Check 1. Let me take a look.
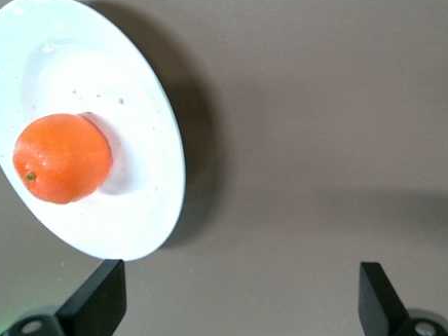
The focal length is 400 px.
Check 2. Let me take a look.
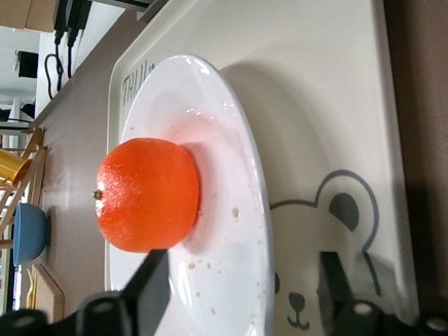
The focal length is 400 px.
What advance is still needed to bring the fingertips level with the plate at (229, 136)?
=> 7.3 centimetres.
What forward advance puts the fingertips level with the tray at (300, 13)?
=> 4.7 centimetres.
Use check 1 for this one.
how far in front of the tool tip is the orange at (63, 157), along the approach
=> 15.2 centimetres.
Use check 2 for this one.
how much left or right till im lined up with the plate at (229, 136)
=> 1.3 centimetres left.
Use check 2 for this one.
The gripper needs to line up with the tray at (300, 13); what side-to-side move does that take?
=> 2.6 centimetres right.
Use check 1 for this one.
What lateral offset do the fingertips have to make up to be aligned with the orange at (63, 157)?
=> 15.2 centimetres left.
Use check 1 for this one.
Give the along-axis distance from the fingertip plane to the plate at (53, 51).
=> 18.5 centimetres.
